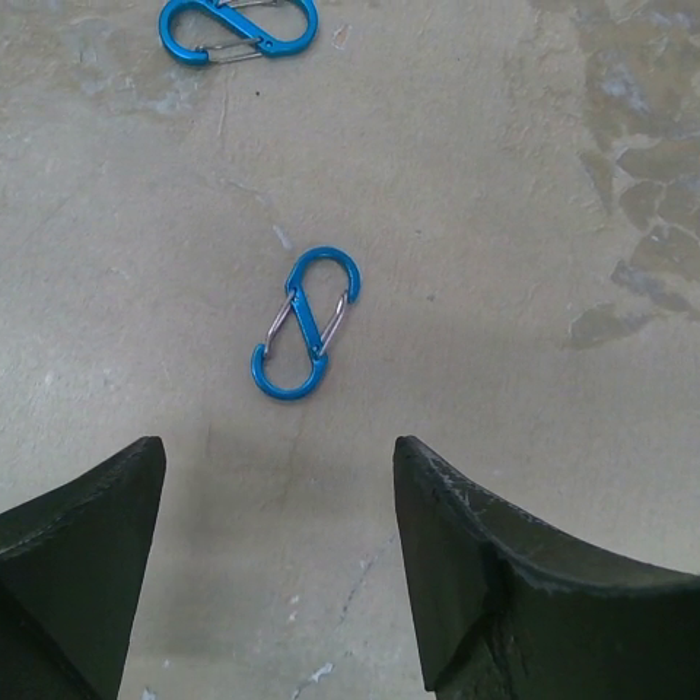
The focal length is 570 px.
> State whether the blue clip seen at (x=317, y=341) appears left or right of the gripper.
right
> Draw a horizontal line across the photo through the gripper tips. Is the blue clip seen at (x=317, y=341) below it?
no
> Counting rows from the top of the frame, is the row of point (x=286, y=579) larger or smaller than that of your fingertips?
larger
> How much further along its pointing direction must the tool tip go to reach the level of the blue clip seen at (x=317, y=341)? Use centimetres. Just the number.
4.3
